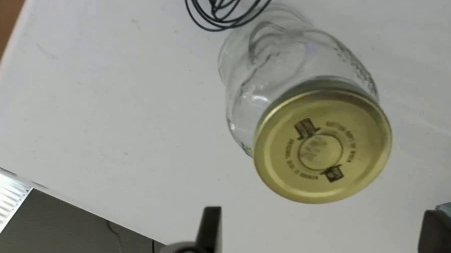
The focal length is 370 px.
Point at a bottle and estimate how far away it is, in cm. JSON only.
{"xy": [308, 122], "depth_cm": 16.2}
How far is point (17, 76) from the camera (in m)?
0.312
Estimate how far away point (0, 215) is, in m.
0.816
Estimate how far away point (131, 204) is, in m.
0.392
